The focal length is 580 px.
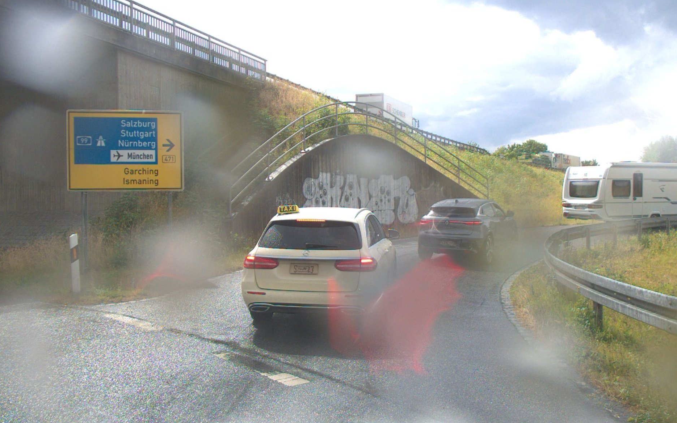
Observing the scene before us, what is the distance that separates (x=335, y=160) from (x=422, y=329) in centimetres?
1438

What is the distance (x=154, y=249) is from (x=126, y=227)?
5.29 feet

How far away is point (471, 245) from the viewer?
13699mm

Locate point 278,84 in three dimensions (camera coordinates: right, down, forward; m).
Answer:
(-2.72, -5.48, 26.36)

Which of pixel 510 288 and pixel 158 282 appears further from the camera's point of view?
pixel 158 282

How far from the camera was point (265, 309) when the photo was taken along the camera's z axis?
681 cm

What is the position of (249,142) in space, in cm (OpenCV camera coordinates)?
(-306, -228, 2024)

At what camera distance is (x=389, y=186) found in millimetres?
23605

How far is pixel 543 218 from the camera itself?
102 ft

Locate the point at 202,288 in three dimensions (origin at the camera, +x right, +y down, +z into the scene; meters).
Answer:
(-2.46, 1.33, 10.62)

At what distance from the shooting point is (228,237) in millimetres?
16838

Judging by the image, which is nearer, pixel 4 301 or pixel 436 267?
pixel 4 301

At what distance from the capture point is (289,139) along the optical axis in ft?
64.5

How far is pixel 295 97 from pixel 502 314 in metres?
18.9

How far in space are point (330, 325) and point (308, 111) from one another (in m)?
17.9

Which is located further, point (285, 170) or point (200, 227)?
point (285, 170)

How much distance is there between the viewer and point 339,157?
21593 mm

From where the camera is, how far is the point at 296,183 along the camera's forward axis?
766 inches

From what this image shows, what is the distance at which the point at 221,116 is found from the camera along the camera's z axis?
2298cm

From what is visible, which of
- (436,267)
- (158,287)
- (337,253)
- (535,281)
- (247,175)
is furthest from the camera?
(247,175)

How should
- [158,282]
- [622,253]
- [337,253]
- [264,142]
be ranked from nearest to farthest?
[337,253] → [158,282] → [622,253] → [264,142]

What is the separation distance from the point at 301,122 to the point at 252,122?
195cm

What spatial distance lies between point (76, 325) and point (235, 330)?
4936mm
